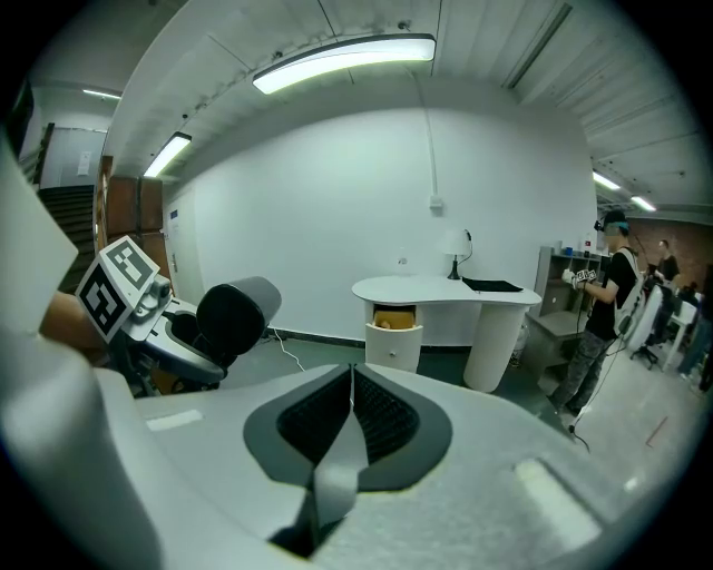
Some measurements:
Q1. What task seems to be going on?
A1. Possibly putting something in or taking something from an open drawer

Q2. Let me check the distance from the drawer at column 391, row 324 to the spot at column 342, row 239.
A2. about 81 centimeters

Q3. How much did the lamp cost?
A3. Can't tell from the photo

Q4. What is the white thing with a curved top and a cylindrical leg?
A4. A desk

